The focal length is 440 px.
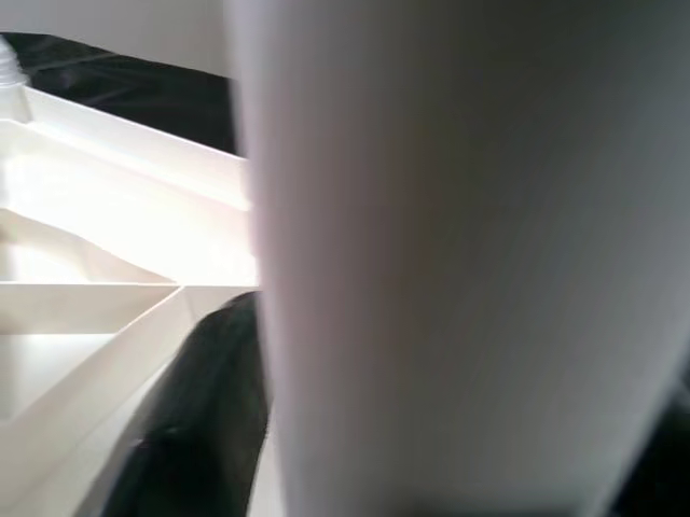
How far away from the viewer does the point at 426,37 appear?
0.048 metres

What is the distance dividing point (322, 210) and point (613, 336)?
0.045m

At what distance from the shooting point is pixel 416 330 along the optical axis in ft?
0.202

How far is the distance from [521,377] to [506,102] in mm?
38

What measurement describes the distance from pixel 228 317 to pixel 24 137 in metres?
0.280

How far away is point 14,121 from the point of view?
28.1cm

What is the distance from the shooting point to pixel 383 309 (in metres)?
0.063

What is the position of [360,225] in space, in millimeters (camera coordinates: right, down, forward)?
(2, -4, 62)

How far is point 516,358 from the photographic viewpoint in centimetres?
6.1

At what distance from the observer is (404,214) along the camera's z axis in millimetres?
56

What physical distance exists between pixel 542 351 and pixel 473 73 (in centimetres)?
3.9

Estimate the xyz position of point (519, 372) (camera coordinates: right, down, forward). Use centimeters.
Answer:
(2.5, 1.7, 6.2)

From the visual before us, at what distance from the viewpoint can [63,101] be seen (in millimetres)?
299

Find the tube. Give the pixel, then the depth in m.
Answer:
(453, 260), 0.056 m

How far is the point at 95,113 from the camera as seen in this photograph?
0.964 feet
